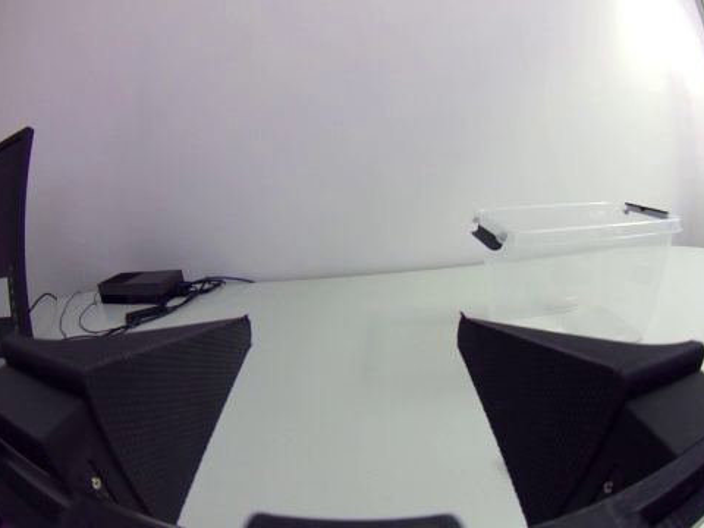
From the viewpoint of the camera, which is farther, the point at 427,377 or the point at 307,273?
the point at 307,273

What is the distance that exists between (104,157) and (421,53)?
3.054 ft

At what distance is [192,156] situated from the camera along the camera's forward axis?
0.750 metres

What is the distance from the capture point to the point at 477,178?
737 millimetres

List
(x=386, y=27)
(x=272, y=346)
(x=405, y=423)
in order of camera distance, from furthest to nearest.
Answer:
(x=386, y=27) > (x=272, y=346) > (x=405, y=423)

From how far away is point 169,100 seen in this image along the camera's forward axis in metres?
0.705

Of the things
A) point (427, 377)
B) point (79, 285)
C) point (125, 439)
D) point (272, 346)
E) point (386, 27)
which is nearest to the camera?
point (125, 439)

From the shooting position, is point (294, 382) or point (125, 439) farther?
point (294, 382)

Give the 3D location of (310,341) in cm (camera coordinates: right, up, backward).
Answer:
(-6.6, -12.2, -51.5)

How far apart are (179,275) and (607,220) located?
3.170 feet

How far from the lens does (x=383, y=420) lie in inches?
12.75

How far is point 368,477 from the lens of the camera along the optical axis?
0.823ft

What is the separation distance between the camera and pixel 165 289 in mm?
730

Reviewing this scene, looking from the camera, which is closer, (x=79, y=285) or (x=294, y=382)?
(x=294, y=382)

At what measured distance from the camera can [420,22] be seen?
0.628 m

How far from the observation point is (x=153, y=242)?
82.4 cm

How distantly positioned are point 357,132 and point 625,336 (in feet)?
2.215

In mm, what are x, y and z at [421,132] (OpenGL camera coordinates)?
(161, 301, -713)

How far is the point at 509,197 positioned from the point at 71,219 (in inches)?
52.73

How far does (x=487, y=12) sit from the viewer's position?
23.77 inches

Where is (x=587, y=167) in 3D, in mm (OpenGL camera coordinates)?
(637, 246, -707)

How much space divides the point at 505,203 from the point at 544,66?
38.7 centimetres

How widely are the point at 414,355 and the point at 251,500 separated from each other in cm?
28.5
